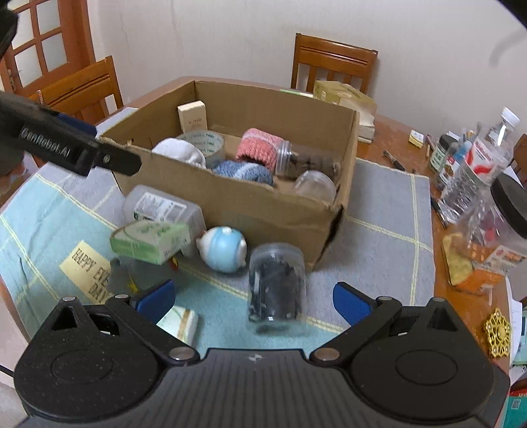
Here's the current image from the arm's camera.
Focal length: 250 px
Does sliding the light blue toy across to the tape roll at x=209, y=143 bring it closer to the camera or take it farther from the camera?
farther
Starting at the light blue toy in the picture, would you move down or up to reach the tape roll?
up
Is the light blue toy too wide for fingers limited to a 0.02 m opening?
Yes
